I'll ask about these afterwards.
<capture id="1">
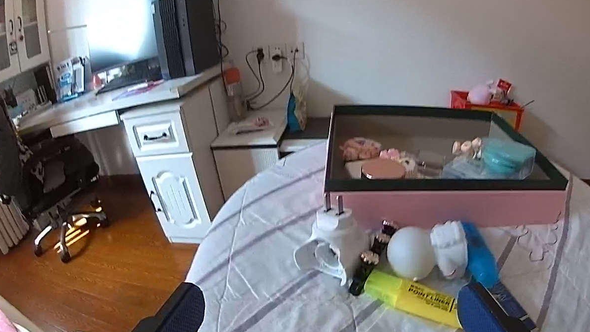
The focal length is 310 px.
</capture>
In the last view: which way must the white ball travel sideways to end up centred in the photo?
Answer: Left
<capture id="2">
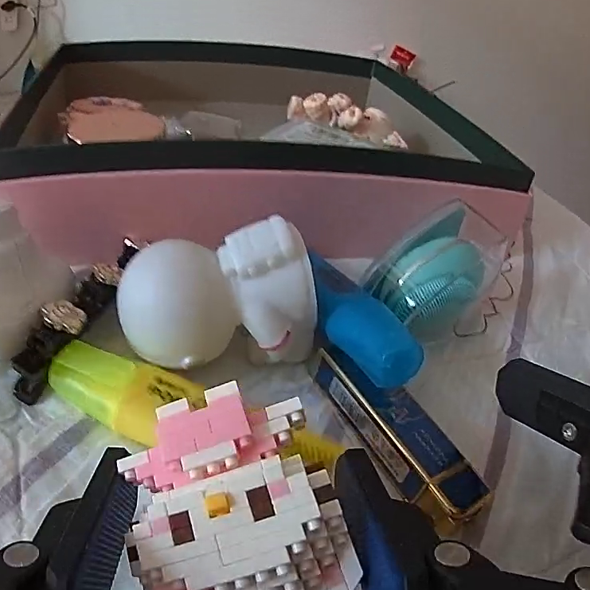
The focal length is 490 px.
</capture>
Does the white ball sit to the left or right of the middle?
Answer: Left
